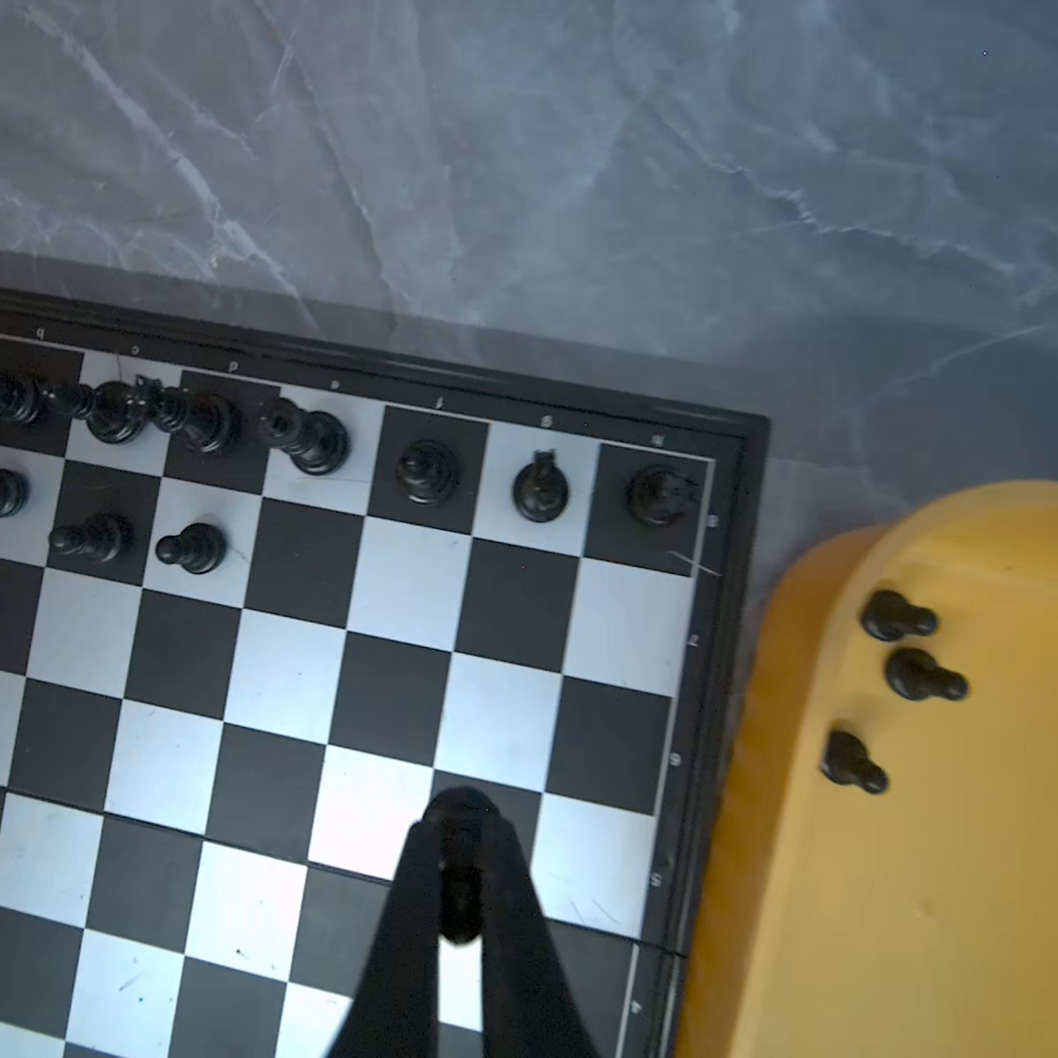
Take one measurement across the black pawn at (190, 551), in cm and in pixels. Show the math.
Physical span ≈ 2.1 cm
Edges: (165, 563), (224, 536)
Span in the image = sqrt((224 - 165)^2 + (563 - 536)^2) = 65 px
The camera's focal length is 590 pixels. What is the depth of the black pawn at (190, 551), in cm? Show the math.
Distance from the camera = focal length * physical span / span in the image = 590 * 2.1 / 65 = 19.1 cm
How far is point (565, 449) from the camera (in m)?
0.192
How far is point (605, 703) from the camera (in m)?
0.188
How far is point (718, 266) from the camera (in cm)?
21.0
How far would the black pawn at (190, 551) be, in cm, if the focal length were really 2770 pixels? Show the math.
Distance from the camera = focal length * physical span / span in the image = 2770 * 2.1 / 65 = 89.5 cm
